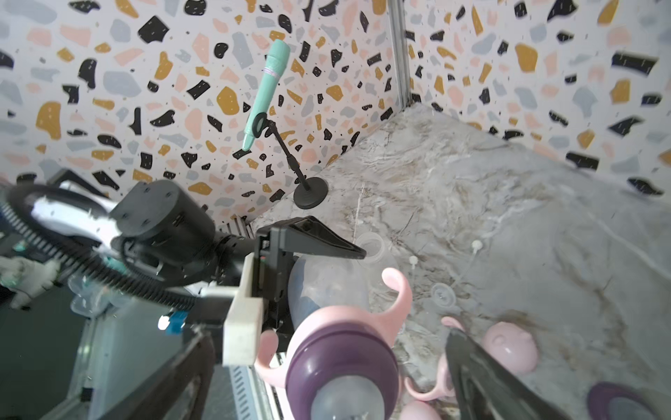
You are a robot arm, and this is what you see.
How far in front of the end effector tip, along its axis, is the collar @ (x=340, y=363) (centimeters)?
1.0 centimeters
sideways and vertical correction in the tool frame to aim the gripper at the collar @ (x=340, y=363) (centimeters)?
right: 0.4 centimeters, then down: 2.9 centimeters
